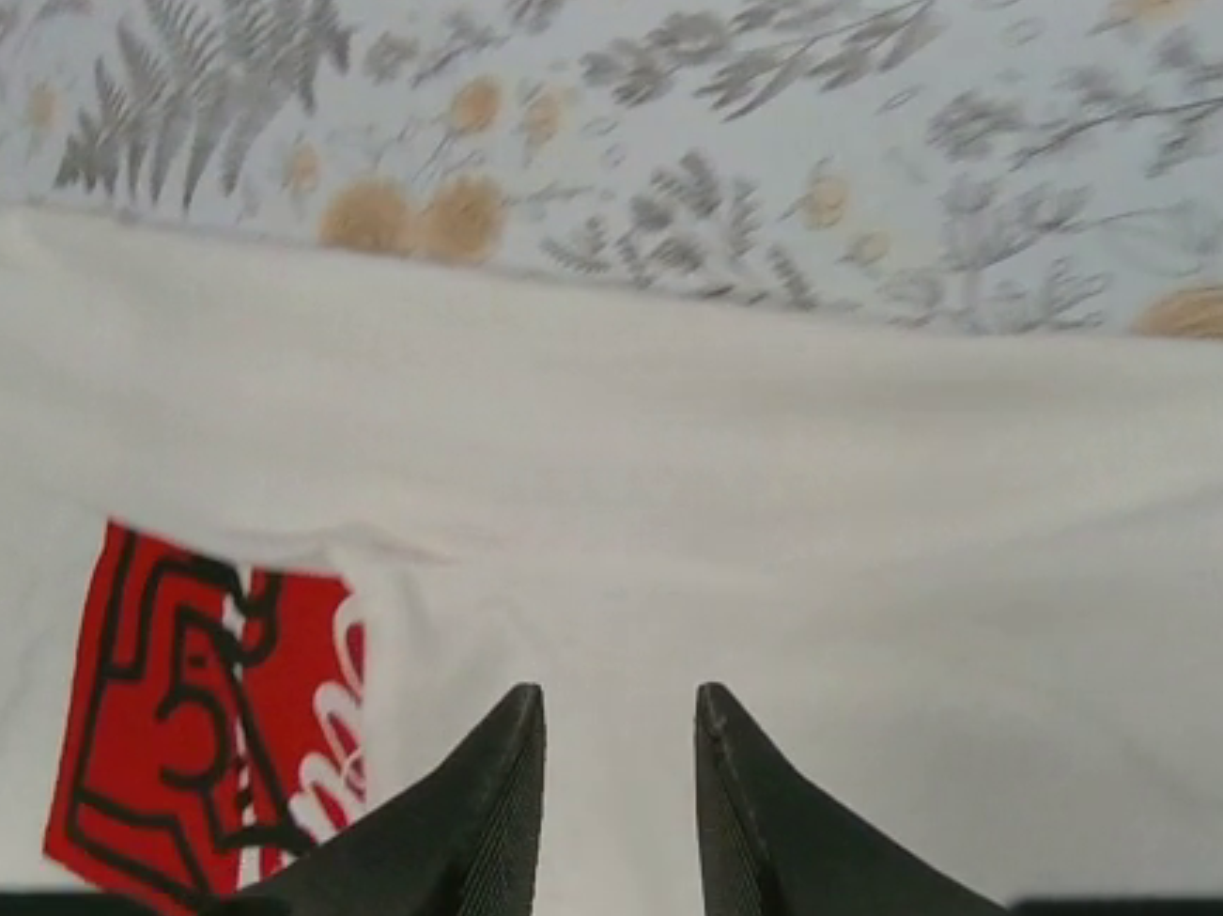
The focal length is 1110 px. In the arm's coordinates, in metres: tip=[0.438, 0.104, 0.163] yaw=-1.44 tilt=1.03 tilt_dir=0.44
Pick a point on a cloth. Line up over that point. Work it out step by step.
Cloth: pixel (1086, 610)
Where the gripper would land: (887, 687)
Offset right in the image ~ 0.047 m
Offset up in the image ~ 0.018 m
Image right, in the arm's axes = (cos(yaw), sin(yaw)) = (cos(-1.44), sin(-1.44)) = (0.130, -0.991)
Image up, in the arm's axes = (-sin(yaw), cos(yaw)) = (0.991, 0.130)
Move = offset right * image right + offset up * image up = 0.047 * (0.130, -0.991) + 0.018 * (0.991, 0.130) = (0.024, -0.044) m
Goal = tip + move = (0.438, 0.104) + (0.024, -0.044) = (0.462, 0.060) m
Length of the move = sqrt(0.024**2 + (-0.044)**2) = 0.050 m
Lined up before moving (within 0.02 m)? 0.050 >= 0.02, so no
